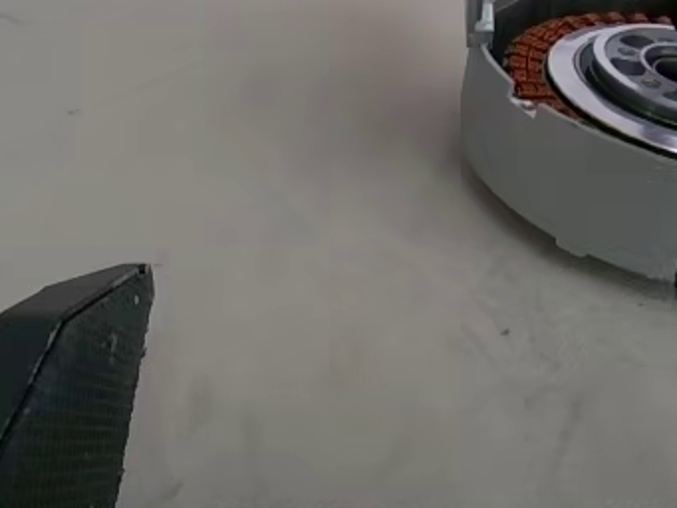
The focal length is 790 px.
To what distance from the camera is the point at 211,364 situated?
0.13m

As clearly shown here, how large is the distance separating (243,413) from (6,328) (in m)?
0.05

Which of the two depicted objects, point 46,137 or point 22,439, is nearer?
point 22,439

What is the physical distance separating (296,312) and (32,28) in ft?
0.41

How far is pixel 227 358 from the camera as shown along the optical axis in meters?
0.13

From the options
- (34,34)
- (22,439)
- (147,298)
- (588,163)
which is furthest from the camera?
(34,34)

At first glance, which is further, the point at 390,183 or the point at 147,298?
the point at 390,183

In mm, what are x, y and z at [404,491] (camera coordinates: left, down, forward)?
(-10, 35, 114)

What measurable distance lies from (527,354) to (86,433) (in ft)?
0.27

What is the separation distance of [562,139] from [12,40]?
5.69 inches

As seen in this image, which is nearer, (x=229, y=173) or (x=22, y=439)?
(x=22, y=439)

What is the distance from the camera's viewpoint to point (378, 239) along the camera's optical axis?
6.14 inches

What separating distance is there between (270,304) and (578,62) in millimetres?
85

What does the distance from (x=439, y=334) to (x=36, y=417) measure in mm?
83

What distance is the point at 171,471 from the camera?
113mm

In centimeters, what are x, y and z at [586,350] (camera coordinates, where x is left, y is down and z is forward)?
(-4.4, 1.7, 13.8)

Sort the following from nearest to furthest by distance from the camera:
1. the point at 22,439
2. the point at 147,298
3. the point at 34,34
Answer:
1. the point at 22,439
2. the point at 147,298
3. the point at 34,34

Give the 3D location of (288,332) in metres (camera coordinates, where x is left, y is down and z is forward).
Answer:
(0.008, 0.014, 0.135)

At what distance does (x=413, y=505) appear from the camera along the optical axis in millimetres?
113

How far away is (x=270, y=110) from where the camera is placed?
186 mm

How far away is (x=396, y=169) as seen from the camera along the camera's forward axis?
0.572 feet

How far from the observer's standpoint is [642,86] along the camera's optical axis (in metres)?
0.15

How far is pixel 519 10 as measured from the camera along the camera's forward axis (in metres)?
0.18
